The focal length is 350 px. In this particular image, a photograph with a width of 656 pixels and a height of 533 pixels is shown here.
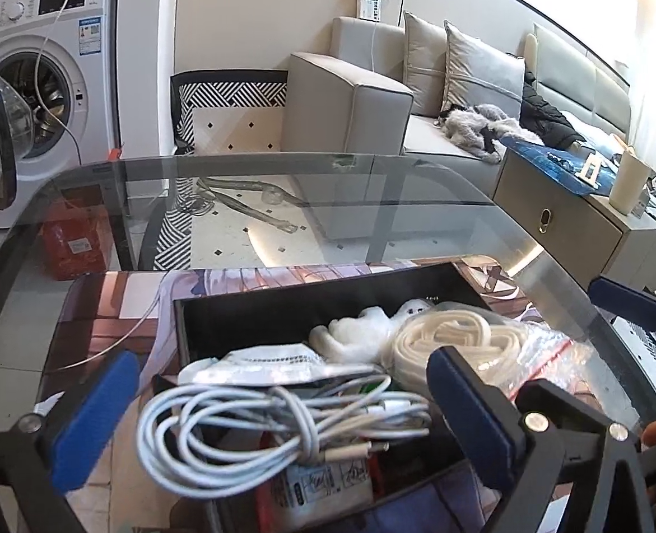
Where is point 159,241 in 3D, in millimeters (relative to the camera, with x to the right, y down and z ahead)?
(-165, -24, 310)

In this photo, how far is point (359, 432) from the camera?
0.398 feet

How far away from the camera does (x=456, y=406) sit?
0.094 m

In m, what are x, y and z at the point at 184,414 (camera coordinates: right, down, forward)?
(-0.049, 0.053, 0.106)

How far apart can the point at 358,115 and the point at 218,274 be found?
697 mm

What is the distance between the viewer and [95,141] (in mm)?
801

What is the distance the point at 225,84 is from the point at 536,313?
146.0cm

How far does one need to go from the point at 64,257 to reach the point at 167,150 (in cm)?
101.3

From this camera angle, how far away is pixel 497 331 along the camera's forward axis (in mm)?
149

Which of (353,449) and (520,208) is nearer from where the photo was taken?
(353,449)

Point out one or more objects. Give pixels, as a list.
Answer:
- glass table (399,213)

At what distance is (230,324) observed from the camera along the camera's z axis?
17.7 cm

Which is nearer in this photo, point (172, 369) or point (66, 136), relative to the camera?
point (172, 369)

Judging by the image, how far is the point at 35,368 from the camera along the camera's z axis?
16.9 centimetres

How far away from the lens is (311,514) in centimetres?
13.0

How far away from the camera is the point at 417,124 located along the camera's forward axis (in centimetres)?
121.4

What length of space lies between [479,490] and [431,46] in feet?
4.930

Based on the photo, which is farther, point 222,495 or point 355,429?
point 355,429
